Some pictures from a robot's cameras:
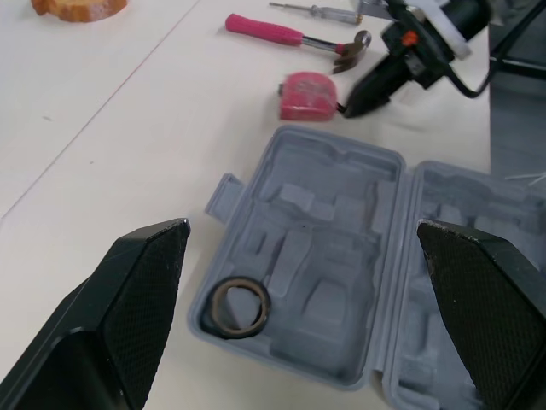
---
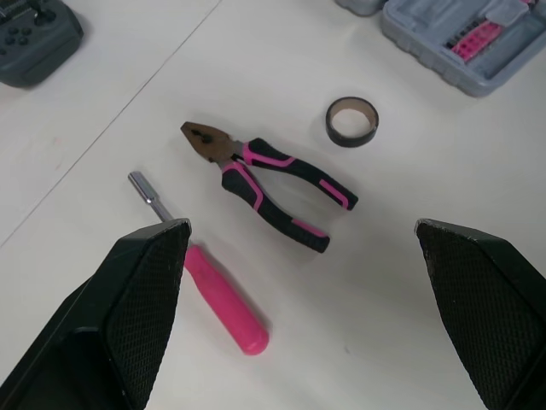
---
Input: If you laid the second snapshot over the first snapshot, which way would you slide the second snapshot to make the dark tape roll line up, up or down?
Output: Down.
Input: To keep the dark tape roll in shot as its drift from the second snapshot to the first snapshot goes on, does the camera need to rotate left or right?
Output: Left.
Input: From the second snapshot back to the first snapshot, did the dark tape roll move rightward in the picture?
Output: No.
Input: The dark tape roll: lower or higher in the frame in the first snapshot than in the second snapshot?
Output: Lower.
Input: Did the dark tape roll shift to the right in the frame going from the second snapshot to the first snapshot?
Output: No.
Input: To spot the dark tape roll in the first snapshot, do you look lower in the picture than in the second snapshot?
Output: Yes.
